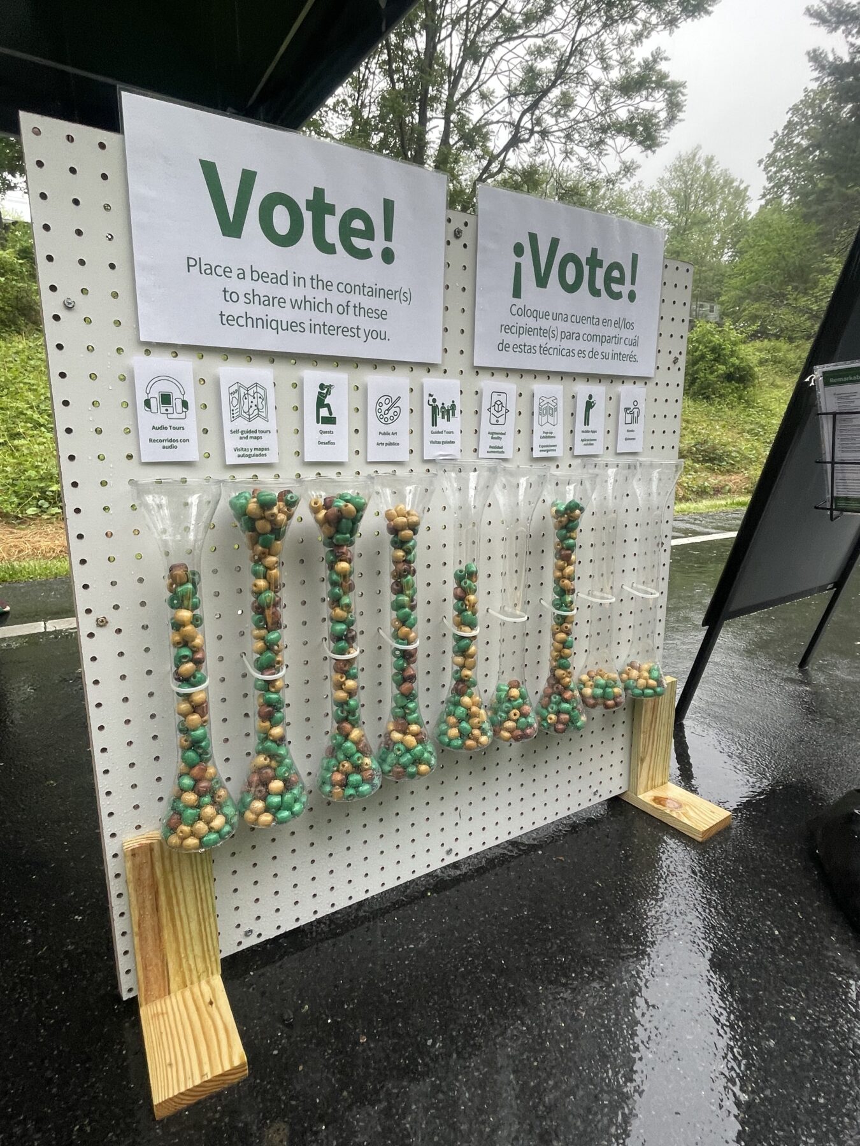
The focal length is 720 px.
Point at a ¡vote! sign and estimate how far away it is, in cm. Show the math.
Location: (279, 239)
Edges: (130, 186), (441, 296)
Span in pixels = sqrt((441 - 130)**2 + (296 - 186)**2) = 330 px
Physical span ~ 38.2 cm
Depth = focal length * physical span / span in pixels = 720 * 38.2 / 330 = 83.3 cm
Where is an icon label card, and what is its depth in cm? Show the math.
Location: (165, 409)
Edges: (160, 359), (172, 461)
Span in pixels = sqrt((172 - 160)**2 + (461 - 359)**2) = 103 px
Physical span ~ 11.5 cm
Depth = focal length * physical span / span in pixels = 720 * 11.5 / 103 = 80.4 cm
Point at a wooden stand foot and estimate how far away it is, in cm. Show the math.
Location: (180, 976)
Edges: (157, 832), (196, 1100)
Span in pixels = sqrt((196 - 157)**2 + (1100 - 832)**2) = 271 px
Physical span ~ 33.2 cm
Depth = focal length * physical span / span in pixels = 720 * 33.2 / 271 = 88.2 cm
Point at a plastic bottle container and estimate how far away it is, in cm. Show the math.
Location: (189, 675)
Edges: (176, 482), (200, 850)
Span in pixels = sqrt((200 - 176)**2 + (850 - 482)**2) = 369 px
Physical span ~ 42.0 cm
Depth = focal length * physical span / span in pixels = 720 * 42.0 / 369 = 82.0 cm
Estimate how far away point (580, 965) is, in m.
0.981
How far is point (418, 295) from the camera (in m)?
0.935
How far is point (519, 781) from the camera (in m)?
1.212
